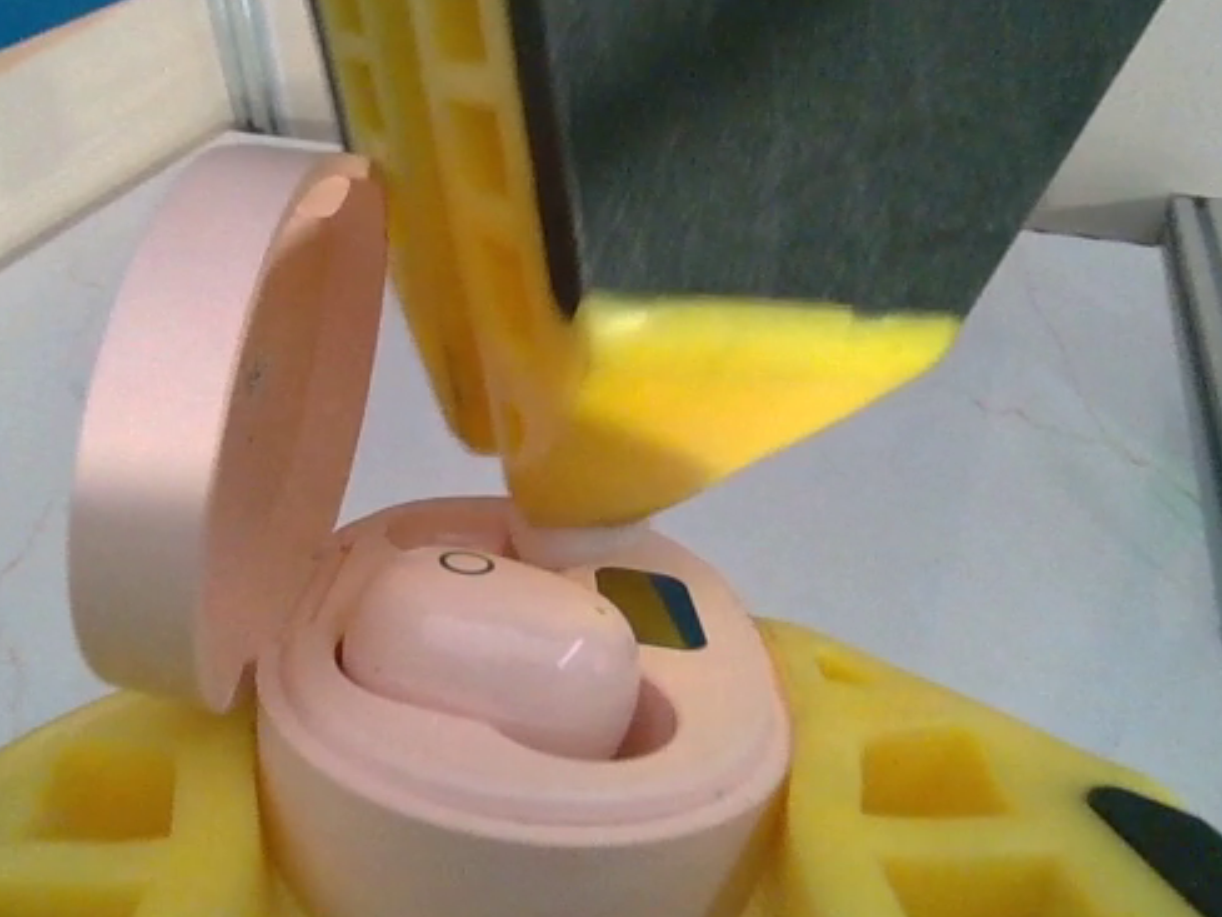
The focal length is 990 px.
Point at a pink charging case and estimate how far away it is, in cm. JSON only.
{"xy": [363, 790], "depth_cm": 5.7}
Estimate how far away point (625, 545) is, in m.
0.09
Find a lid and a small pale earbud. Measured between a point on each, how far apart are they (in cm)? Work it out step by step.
Lid: at (228, 388), depth ≈ 5.2 cm
Small pale earbud: at (496, 640), depth ≈ 6.4 cm
Difference across the image ≈ 2.2 cm
Depth difference = 6.4 − 5.2 = 1.2 cm
Straight-line distance = √(difference across the image² + depth difference²) = √(2.2² + 1.2²) = 2.5 cm
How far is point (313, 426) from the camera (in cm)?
8.9
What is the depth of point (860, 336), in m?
0.07
